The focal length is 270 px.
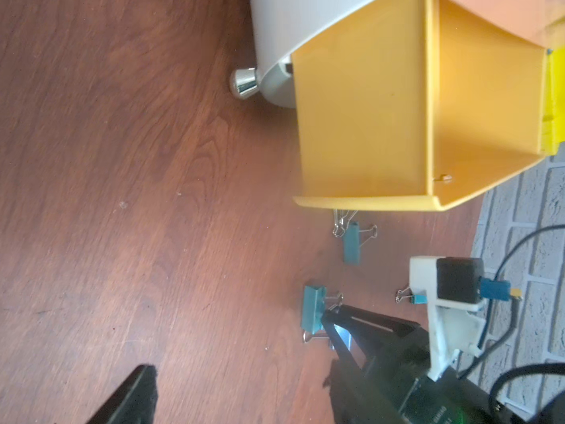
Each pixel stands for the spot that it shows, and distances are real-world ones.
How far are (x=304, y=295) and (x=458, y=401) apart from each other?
0.159m

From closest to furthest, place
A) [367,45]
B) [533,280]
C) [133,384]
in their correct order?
[133,384] → [367,45] → [533,280]

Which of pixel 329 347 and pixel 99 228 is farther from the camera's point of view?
pixel 329 347

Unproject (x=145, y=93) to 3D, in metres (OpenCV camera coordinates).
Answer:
(-0.105, -0.085, 0.194)

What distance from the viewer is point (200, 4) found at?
218 millimetres

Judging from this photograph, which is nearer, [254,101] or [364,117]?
[364,117]

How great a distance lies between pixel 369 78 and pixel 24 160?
0.663ft

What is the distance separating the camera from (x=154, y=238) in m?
0.206

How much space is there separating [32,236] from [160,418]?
17.7 cm

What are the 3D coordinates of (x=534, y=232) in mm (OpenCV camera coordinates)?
(584, 47, 718)

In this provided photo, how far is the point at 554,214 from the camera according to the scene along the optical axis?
0.707 m

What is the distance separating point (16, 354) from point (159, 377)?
0.344ft

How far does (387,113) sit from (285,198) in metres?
0.183

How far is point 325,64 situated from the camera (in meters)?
0.144

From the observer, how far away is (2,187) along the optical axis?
5.52 inches

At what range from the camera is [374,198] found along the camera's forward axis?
0.440ft

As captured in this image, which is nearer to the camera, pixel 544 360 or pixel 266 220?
pixel 266 220

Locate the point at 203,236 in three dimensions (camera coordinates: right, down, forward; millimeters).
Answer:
(-74, 21, 236)

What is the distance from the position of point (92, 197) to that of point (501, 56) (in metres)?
0.354

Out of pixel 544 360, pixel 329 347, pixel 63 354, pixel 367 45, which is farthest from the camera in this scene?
pixel 544 360

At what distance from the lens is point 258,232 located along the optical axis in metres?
0.279

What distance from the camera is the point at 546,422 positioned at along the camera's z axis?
0.185 metres

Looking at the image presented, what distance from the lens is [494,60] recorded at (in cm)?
26.7
